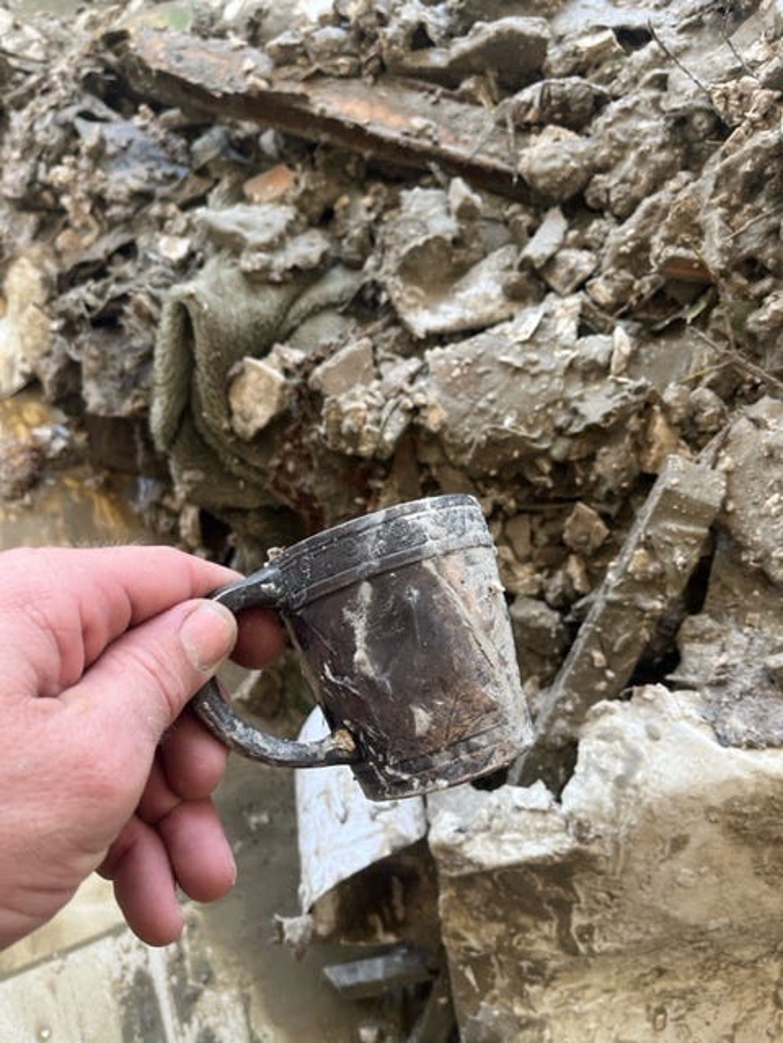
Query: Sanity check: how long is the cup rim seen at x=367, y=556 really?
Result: Around 5.1 cm
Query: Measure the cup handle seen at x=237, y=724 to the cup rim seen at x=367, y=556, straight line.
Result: Around 5.6 cm
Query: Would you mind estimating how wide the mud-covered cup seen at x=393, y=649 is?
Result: Around 7.0 cm
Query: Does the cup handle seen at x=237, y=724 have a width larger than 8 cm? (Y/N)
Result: N
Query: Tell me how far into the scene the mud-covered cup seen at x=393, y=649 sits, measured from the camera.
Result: Around 27.2 cm
